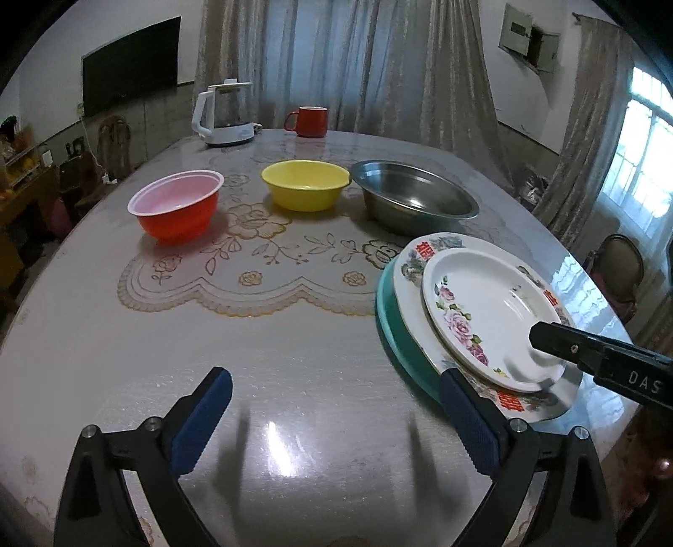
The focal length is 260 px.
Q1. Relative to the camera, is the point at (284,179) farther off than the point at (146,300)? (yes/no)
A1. Yes.

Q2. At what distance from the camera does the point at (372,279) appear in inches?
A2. 9.4 inches.

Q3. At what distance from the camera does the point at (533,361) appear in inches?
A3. 6.5 inches.

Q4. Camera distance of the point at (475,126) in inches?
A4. 55.4 inches.

